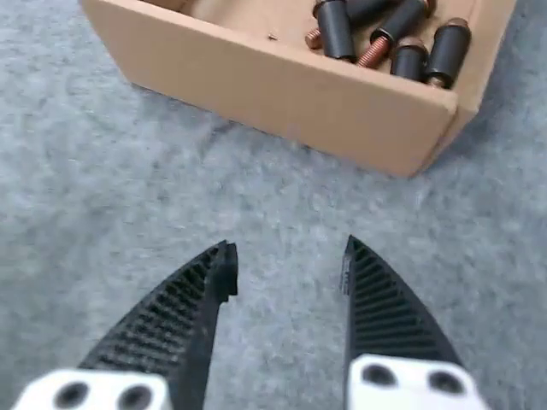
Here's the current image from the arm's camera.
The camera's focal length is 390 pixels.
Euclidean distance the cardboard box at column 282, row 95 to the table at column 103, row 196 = 11.5 centimeters.
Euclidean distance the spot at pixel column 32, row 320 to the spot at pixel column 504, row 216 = 24.3 centimeters.
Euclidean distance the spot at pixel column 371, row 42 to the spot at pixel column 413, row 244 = 12.4 centimeters.
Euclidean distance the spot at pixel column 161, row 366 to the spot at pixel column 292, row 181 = 14.1 centimeters.
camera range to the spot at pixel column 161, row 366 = 8.3 centimeters.
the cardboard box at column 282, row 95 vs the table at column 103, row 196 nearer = The cardboard box.
